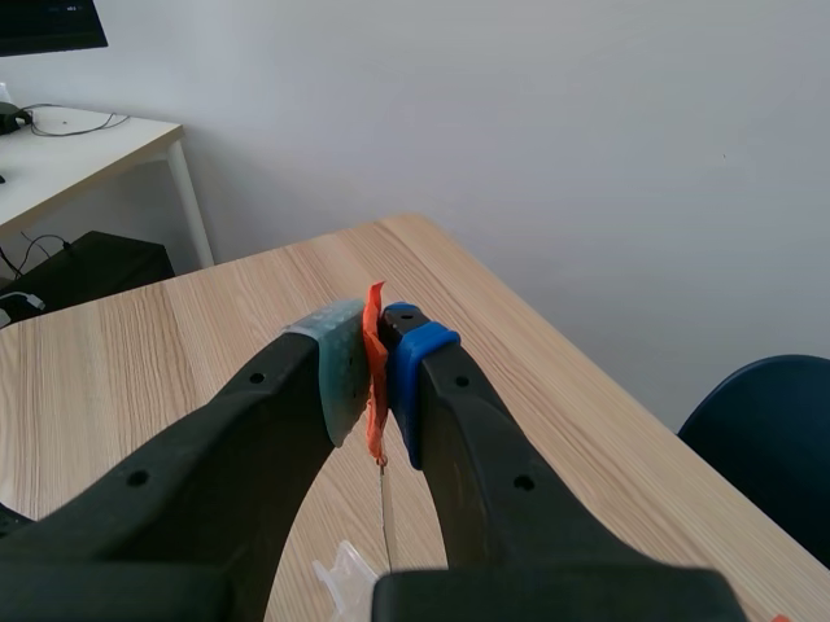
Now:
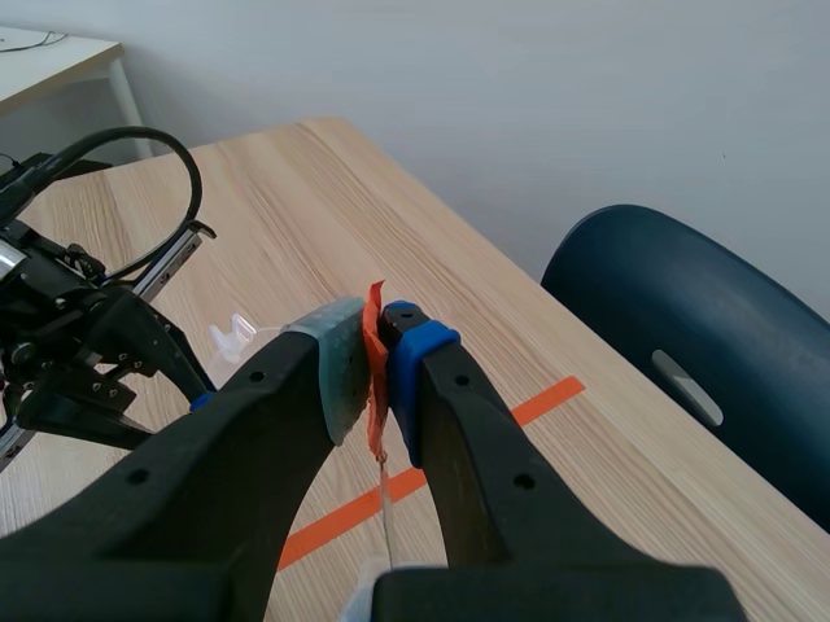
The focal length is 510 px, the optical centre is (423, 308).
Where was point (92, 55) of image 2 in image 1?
[153, 138]
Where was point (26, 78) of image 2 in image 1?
[86, 165]
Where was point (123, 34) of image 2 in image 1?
[186, 115]
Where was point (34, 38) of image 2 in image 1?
[96, 120]
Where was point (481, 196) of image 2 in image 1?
[561, 289]
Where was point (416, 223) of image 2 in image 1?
[528, 359]
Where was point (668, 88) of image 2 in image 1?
[795, 187]
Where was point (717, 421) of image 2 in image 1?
out of view
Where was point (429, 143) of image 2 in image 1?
[506, 232]
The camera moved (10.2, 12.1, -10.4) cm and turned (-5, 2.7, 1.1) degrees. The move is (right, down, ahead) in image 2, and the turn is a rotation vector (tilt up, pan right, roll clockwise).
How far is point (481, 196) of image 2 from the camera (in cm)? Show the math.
Match in image 1: (561, 289)
Lens distortion: small
With the camera's turn undone = (561, 289) rotated by (5, -2.7, -1.1) degrees = (536, 242)
Parallax in x = 536 - 481 = 55 px
Pixels from centre = 536 - 423 = 113 px
Depth = (focal length * move right - pixels from centre * move ahead) / parallax = (510 * 10.2 - 113 * (-10.4)) / 55 = (5202 - (-1175.2)) / 55 = 6377.2 / 55 = 115.9 cm
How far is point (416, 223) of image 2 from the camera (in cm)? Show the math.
Match in image 1: (528, 359)
Lens distortion: small
With the camera's turn undone = (528, 359) rotated by (5, -2.7, -1.1) degrees = (503, 312)
Parallax in y = 312 - 223 = 89 px
Pixels from centre = 312 - 308 = 4 px
Depth = (focal length * move down - pixels from centre * move ahead) / parallax = (510 * 12.1 - 4 * (-10.4)) / 89 = (6171 - (-41.6)) / 89 = 6212.6 / 89 = 69.8 cm
